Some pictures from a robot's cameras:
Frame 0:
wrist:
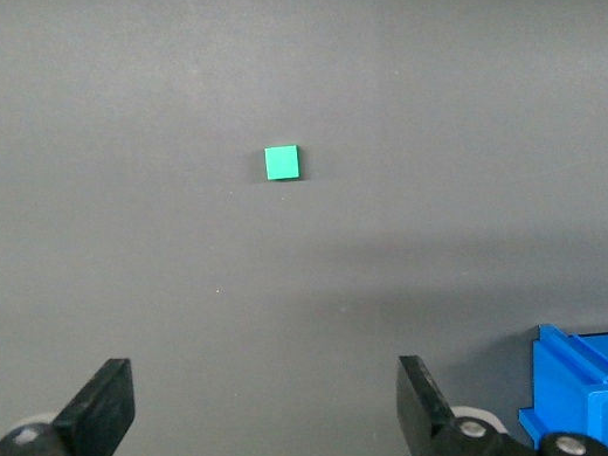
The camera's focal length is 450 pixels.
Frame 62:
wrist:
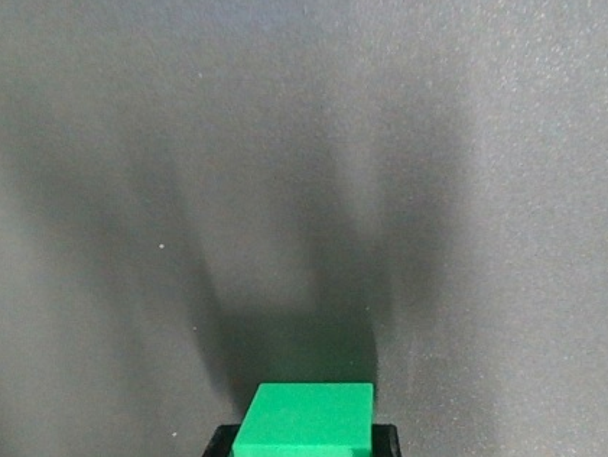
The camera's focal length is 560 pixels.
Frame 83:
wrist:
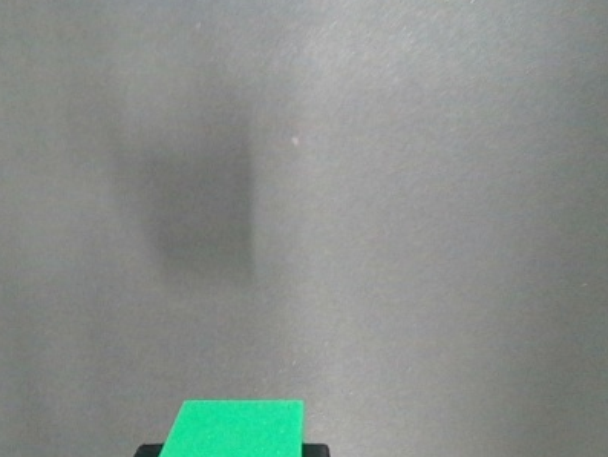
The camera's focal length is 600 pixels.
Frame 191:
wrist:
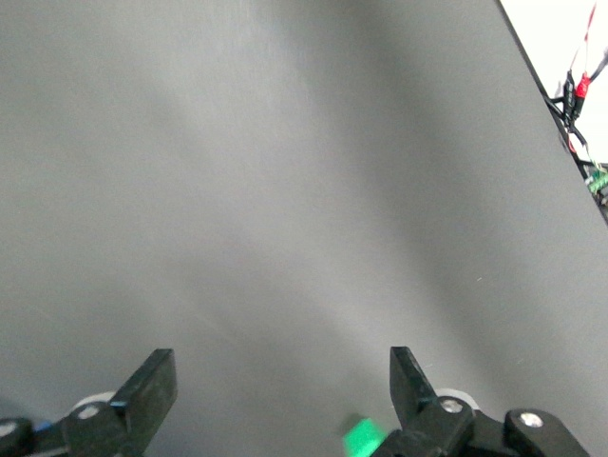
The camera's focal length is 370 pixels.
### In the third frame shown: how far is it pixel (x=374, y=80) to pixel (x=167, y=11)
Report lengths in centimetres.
8.1 centimetres

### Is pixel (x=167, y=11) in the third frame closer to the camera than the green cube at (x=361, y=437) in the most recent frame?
yes

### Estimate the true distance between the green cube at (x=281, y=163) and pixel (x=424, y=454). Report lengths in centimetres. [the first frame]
43.8 centimetres

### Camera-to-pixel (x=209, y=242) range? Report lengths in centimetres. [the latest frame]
37.2 centimetres

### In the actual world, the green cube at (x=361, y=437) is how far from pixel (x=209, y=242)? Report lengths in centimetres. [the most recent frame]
27.8 centimetres

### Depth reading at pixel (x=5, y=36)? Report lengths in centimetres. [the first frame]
51.7 centimetres

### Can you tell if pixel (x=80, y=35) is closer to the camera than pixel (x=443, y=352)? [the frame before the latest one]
yes

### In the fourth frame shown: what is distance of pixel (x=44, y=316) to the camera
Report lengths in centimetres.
36.7 centimetres

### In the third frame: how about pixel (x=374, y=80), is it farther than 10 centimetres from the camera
yes

